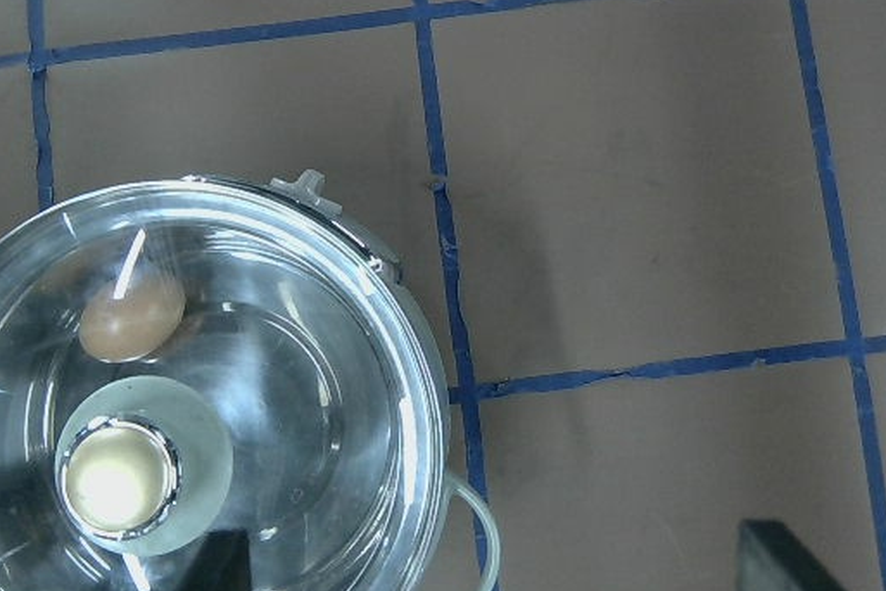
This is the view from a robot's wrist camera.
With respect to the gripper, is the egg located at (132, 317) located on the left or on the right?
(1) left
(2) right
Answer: (1) left
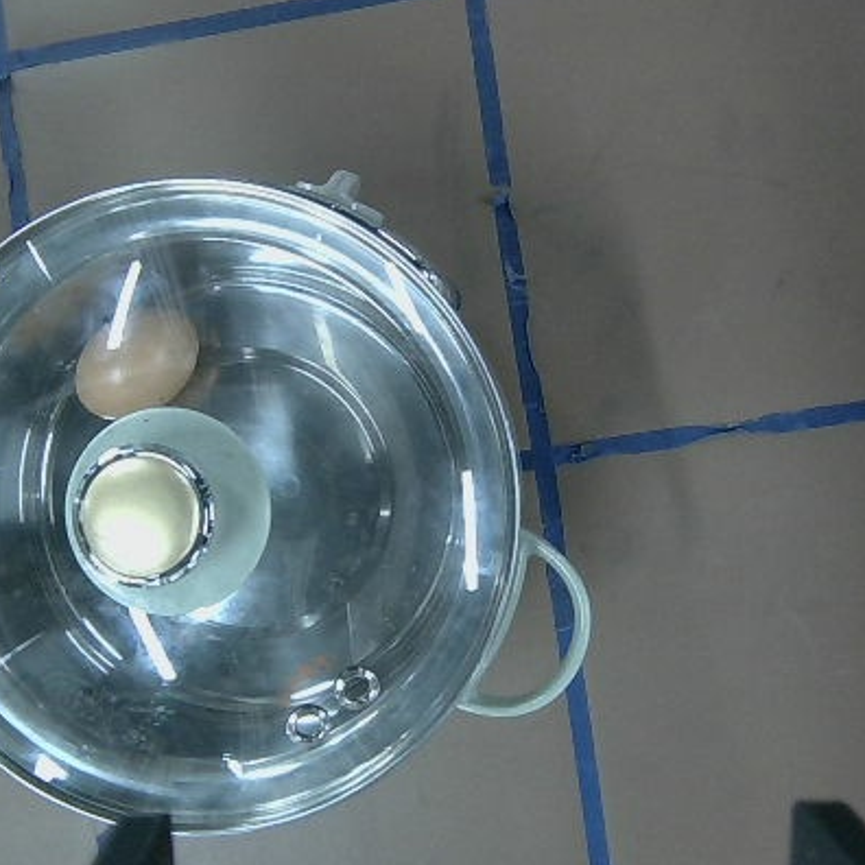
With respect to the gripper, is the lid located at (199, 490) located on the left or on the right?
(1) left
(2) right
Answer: (1) left
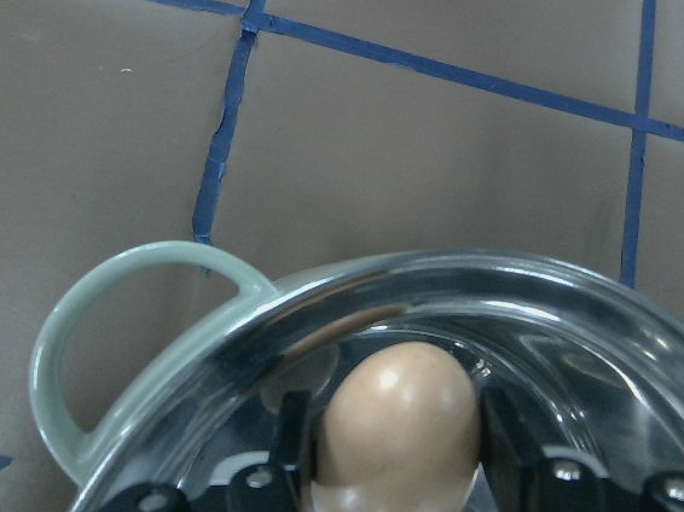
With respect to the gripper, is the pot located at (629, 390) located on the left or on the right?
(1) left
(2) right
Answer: (2) right
